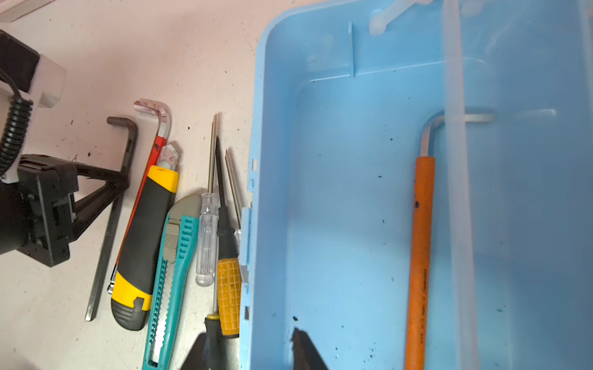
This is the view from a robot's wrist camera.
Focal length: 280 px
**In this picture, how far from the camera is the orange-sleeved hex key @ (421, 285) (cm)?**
about 20 cm

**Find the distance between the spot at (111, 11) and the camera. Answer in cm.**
about 32 cm

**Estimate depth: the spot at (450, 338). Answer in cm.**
about 20 cm

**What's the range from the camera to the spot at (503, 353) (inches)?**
about 8 in

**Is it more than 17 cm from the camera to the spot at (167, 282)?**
yep

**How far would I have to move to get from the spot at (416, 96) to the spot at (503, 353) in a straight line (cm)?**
about 16 cm

